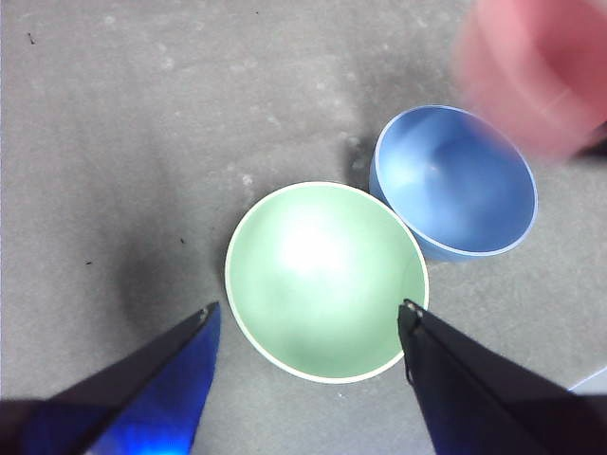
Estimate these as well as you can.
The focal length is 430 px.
Would a 10 cm advance of the TCP along its approach vector fall short of the green bowl at column 323, row 264? yes
Would a 62 cm advance of the TCP along its approach vector fall short of the blue bowl at column 458, row 184? no
Tell me if the green bowl at column 323, row 264 is further right than the fingers. yes
Check: the blue bowl at column 458, row 184 lies to the left of the end effector? no
